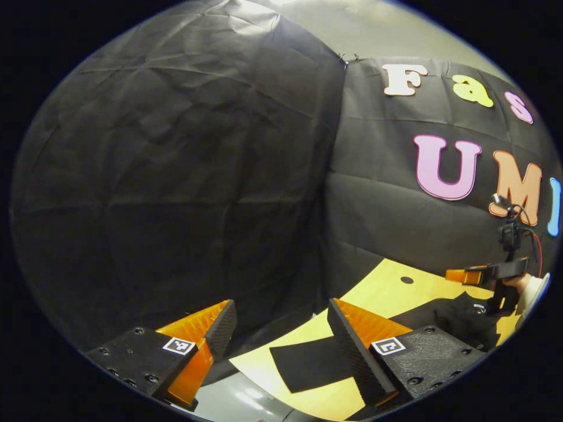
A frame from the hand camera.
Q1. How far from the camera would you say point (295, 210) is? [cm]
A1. 70.9

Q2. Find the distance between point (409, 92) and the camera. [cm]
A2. 58.1

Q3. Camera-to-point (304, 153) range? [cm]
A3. 67.8

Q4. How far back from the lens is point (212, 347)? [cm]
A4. 7.5

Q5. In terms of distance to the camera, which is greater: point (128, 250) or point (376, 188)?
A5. point (376, 188)

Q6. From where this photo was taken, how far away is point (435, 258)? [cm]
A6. 55.4

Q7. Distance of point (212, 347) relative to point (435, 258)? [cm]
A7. 84.3

